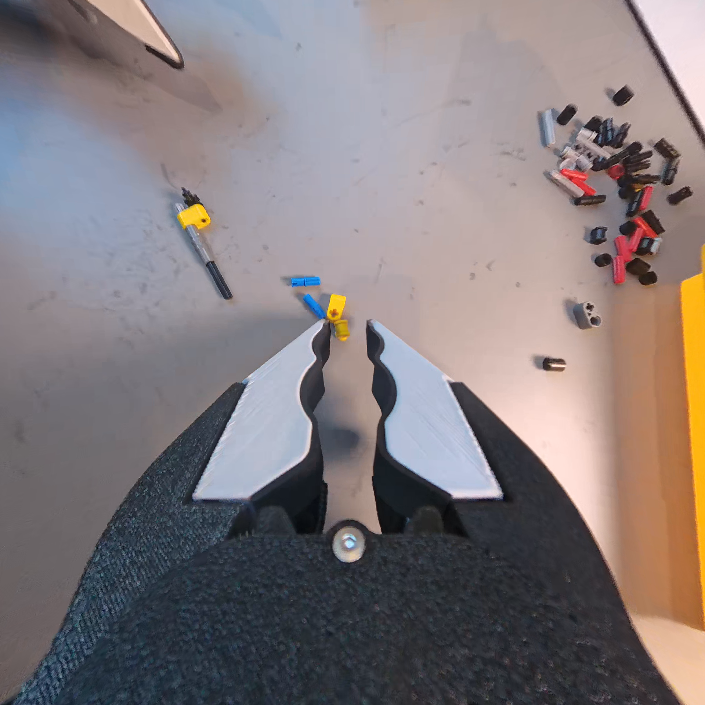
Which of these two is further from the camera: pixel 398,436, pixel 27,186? pixel 27,186
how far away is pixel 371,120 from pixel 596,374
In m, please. about 0.202 metres
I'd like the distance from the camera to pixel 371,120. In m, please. about 0.184 metres
